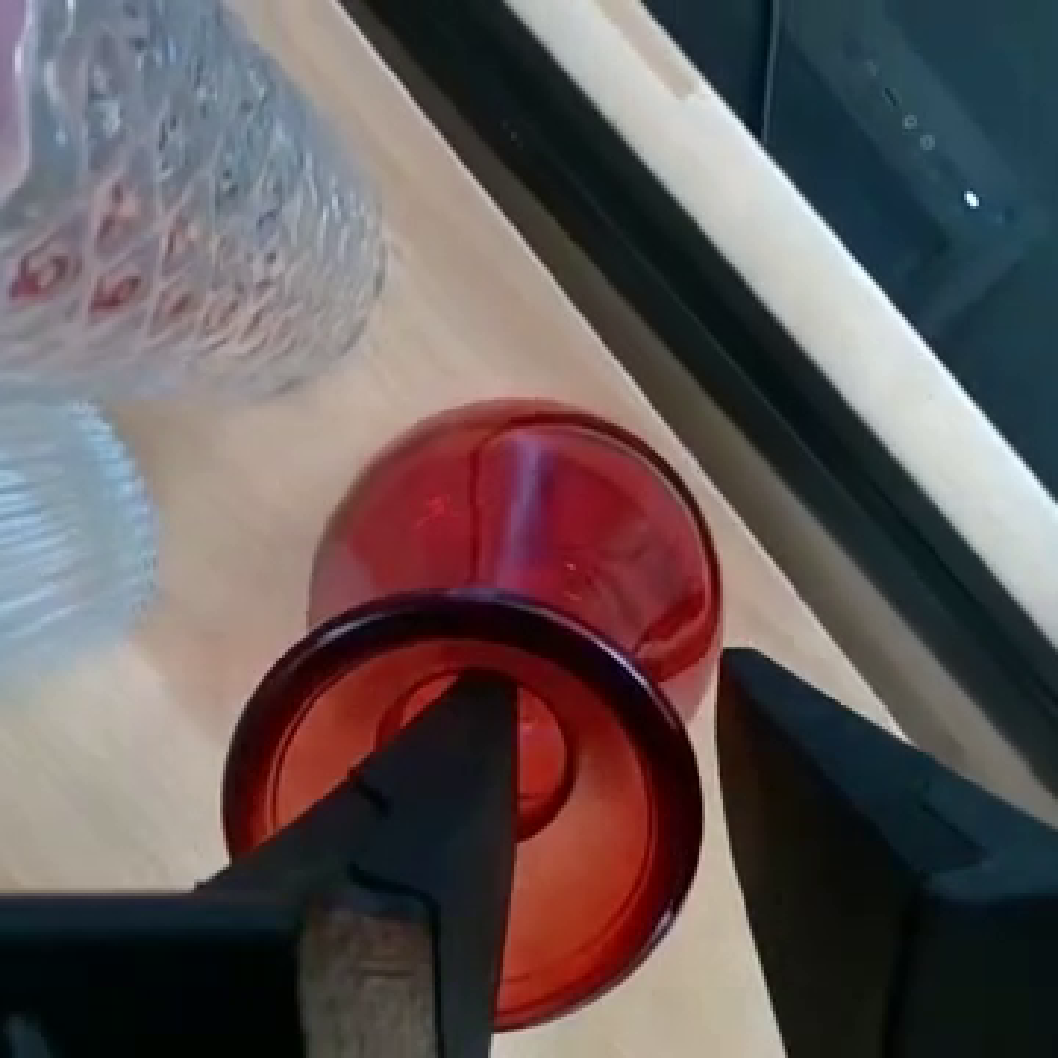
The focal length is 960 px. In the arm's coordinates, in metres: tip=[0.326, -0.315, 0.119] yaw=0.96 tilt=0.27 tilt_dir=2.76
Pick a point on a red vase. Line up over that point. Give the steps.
Red vase: pixel (515, 559)
Going straight down, the gripper lands at: (620, 692)
Gap right in the image ≈ -0.013 m
Gap up in the image ≈ 0.014 m
Image right, in the arm's axes = (cos(yaw), sin(yaw)) = (cos(0.96), sin(0.96)) = (0.574, 0.819)
Image up, in the arm's axes = (-sin(yaw), cos(yaw)) = (-0.819, 0.574)
Move = gap right · image right + gap up · image up = -0.013 · (0.574, 0.819) + 0.014 · (-0.819, 0.574) = (-0.019, -0.003) m
Goal = tip + move = (0.326, -0.315) + (-0.019, -0.003) = (0.307, -0.318) m
Length of the move = √((-0.019)² + (-0.003)²) = 0.019 m
Lined up before the move (within 0.02 m)? 0.019 < 0.02, so yes
